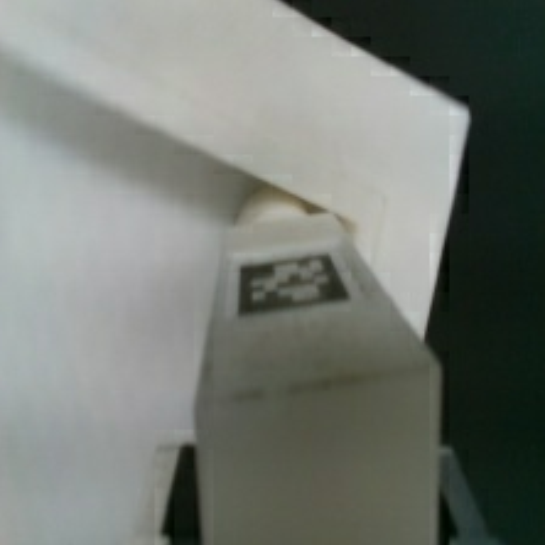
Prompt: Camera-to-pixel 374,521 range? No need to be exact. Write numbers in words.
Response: six centimetres

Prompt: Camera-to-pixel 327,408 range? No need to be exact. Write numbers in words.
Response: six centimetres

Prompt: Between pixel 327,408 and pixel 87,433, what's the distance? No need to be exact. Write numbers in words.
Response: twelve centimetres

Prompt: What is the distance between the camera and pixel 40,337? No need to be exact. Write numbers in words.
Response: fourteen centimetres

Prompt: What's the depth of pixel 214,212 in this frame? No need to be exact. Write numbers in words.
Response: fourteen centimetres

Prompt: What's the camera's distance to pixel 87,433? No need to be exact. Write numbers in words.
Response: fifteen centimetres

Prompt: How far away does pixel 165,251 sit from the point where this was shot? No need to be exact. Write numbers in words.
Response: fourteen centimetres

